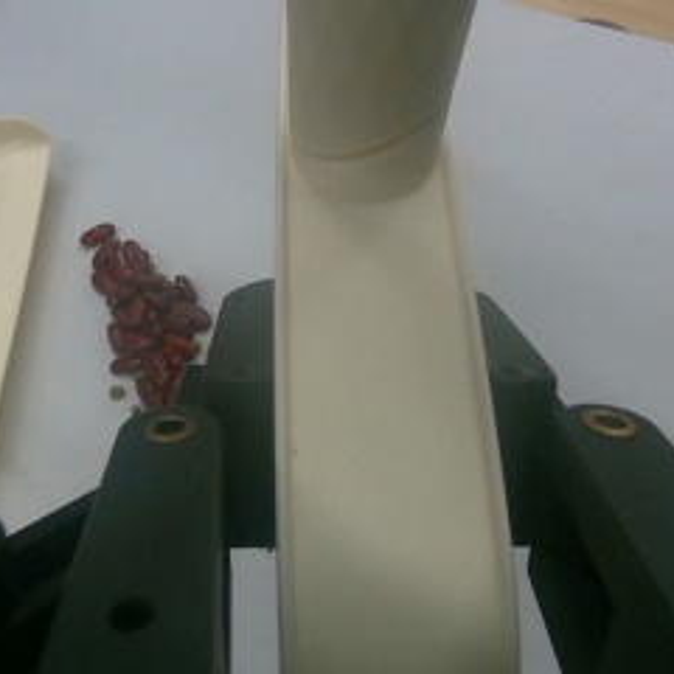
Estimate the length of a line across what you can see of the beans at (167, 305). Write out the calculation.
Actual size: about 3.4 cm
Edges: (113, 318), (198, 299)
Size in pixels = sqrt((198 - 113)^2 + (318 - 299)^2) = 87 px
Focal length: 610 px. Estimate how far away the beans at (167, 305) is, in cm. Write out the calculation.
Depth = focal length * actual size / size in pixels = 610 * 3.4 / 87 = 23.8 cm
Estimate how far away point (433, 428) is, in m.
0.074
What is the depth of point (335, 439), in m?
0.074
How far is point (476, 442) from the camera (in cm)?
7.3
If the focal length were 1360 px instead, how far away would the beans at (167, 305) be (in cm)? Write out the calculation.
Depth = focal length * actual size / size in pixels = 1360 * 3.4 / 87 = 53.1 cm
